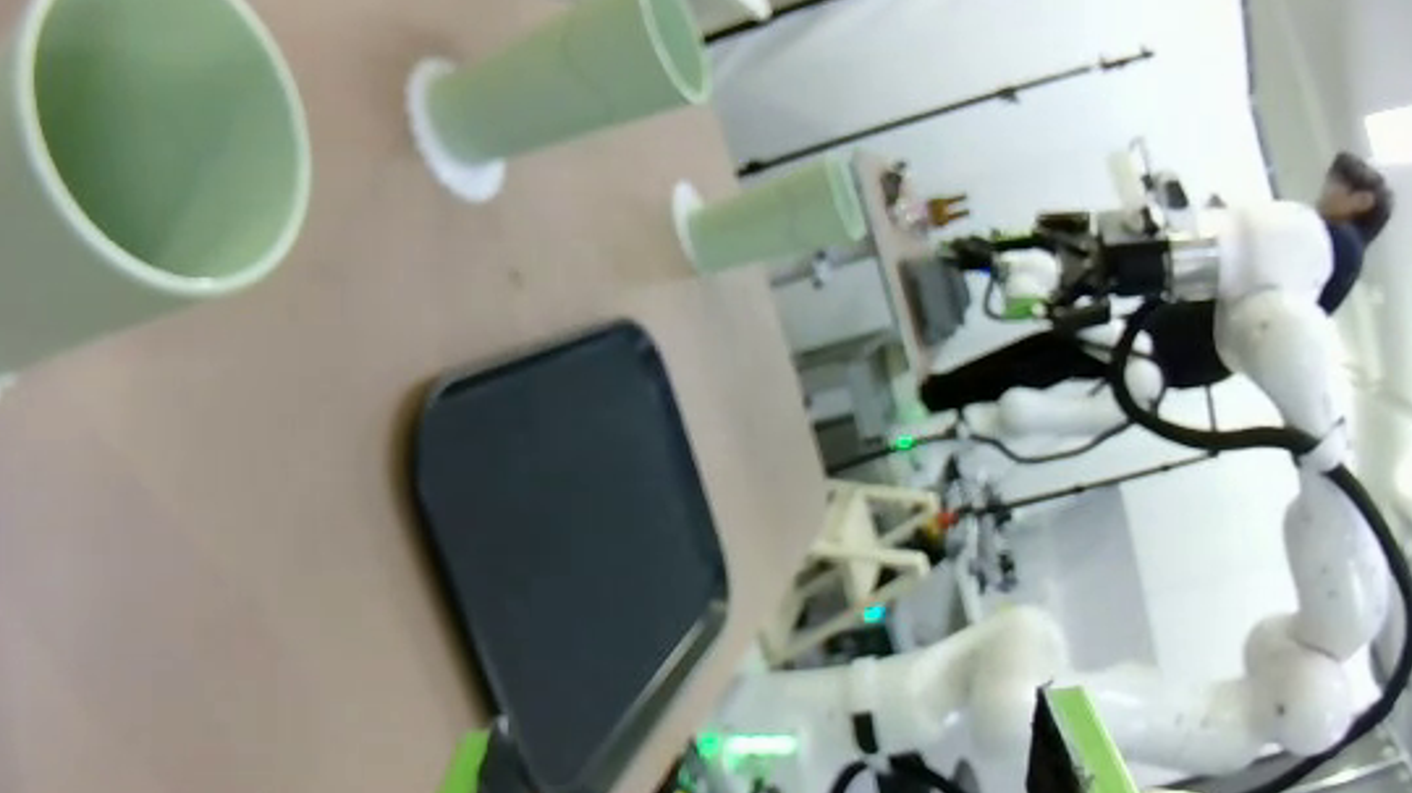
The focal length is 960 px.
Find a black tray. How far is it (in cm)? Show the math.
Pixel: (554, 472)
Endpoints: (514, 358), (638, 742)
Size in pixels = sqrt((638 - 514)**2 + (742 - 358)**2) = 404 px
Physical size ~ 26.1 cm
Distance = focal length * physical size / size in pixels = 960 * 26.1 / 404 = 62.0 cm
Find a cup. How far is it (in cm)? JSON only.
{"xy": [116, 176], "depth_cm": 23.5}
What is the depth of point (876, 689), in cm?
99.4
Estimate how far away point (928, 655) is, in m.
1.01
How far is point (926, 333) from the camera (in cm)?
225.9
